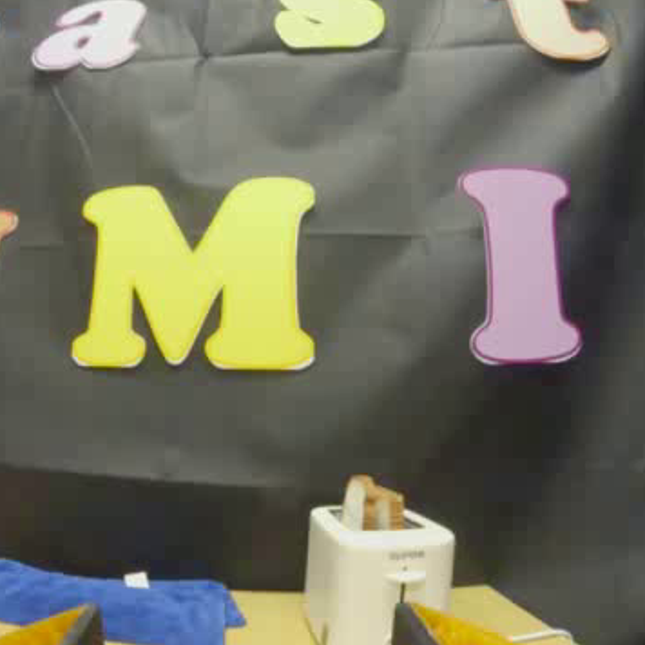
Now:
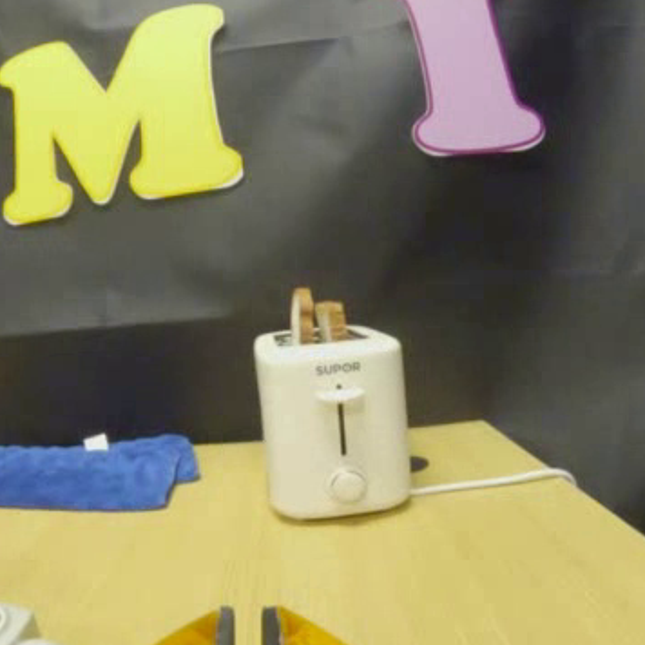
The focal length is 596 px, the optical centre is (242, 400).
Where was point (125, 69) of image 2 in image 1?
[214, 234]
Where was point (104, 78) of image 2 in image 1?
[191, 238]
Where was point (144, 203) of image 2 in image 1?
[215, 371]
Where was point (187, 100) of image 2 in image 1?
[270, 279]
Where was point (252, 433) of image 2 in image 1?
[288, 587]
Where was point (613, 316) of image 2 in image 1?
[614, 502]
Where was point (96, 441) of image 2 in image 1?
[137, 577]
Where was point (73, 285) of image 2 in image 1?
[133, 434]
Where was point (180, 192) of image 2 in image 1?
[251, 367]
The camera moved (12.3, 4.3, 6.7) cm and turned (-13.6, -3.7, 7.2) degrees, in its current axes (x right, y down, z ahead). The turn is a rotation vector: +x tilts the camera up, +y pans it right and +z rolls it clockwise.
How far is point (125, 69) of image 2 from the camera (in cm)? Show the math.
Same point in image 1: (214, 234)
Lens distortion: too large to triangulate
Depth by eye ≈ 70.3 cm
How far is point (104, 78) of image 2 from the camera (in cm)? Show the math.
Same point in image 1: (191, 238)
Lens distortion: too large to triangulate
Depth by eye ≈ 71.8 cm
